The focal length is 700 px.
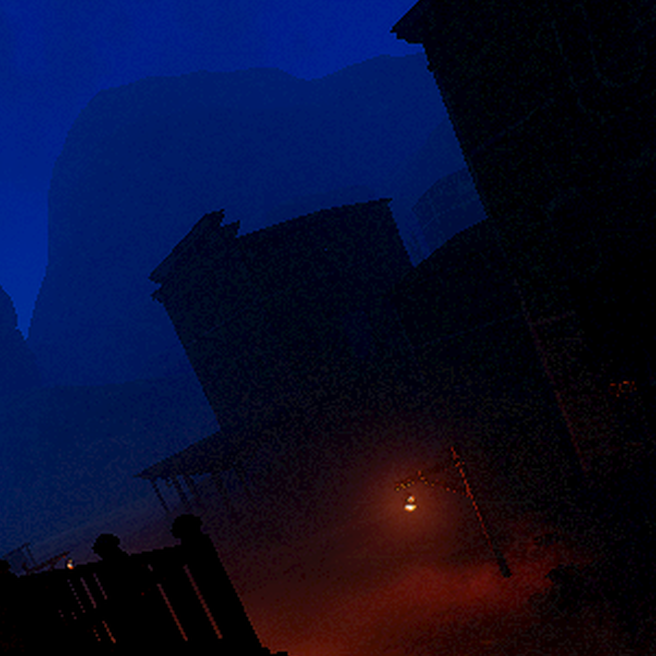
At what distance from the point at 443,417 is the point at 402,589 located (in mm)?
8835

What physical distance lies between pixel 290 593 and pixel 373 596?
3813 mm

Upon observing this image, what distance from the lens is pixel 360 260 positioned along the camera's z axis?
1249 inches

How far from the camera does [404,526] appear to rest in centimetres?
2200

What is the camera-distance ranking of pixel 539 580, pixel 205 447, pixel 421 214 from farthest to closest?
pixel 421 214
pixel 205 447
pixel 539 580

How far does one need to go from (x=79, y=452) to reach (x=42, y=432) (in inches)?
352

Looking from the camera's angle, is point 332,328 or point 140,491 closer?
point 332,328

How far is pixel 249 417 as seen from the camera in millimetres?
33809

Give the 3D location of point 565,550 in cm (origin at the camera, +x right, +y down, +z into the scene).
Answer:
(547, 508, 1527)

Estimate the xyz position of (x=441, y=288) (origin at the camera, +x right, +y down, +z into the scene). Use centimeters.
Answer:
(363, -119, 2268)

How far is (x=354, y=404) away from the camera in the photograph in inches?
1142

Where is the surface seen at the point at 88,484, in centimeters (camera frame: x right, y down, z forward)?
(-2346, 1538, 6751)

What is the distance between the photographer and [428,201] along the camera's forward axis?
6368 centimetres

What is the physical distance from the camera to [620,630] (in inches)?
444

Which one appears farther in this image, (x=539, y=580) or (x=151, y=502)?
(x=151, y=502)

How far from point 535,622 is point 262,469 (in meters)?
20.3

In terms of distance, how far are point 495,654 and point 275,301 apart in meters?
19.3

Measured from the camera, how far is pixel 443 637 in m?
13.6

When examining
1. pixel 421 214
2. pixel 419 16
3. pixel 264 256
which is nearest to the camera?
pixel 419 16

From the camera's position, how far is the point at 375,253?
3220cm

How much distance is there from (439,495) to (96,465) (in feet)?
173

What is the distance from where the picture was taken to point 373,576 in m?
18.7

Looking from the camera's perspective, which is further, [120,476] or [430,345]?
[120,476]
